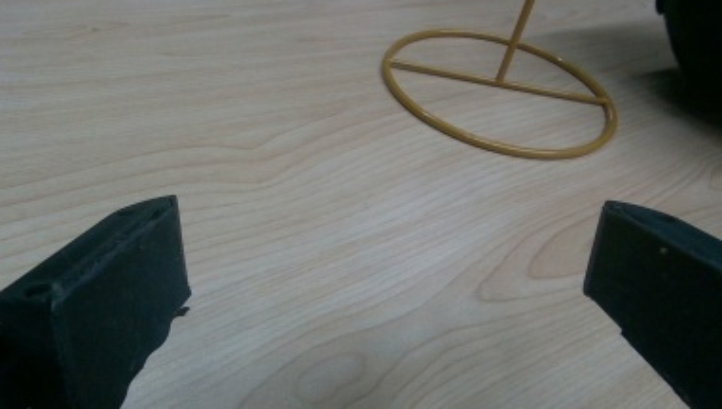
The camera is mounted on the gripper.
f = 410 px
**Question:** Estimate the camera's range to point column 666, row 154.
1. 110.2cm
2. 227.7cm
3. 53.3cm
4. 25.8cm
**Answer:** 4

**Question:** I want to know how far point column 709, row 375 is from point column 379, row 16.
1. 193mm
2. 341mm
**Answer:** 2

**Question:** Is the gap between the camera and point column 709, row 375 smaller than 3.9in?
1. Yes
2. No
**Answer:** 1

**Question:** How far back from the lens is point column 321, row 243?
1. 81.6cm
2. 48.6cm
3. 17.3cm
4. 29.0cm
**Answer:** 3

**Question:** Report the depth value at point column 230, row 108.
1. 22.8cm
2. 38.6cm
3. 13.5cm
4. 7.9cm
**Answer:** 1

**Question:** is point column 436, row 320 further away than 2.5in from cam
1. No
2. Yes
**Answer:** 2

